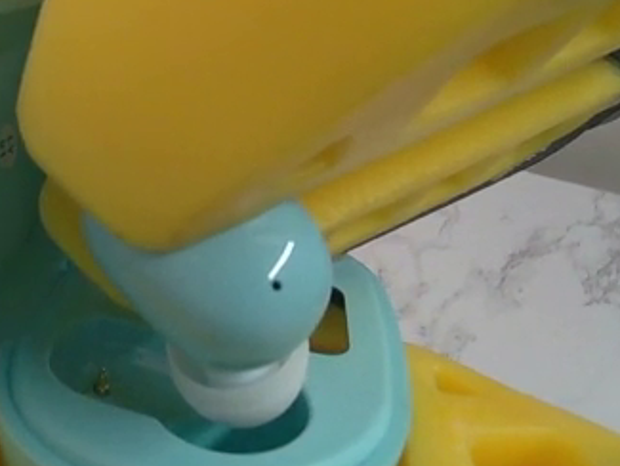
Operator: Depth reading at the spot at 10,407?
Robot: about 6.2 cm
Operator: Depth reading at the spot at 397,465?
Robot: about 6.7 cm
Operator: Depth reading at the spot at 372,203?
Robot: about 6.8 cm
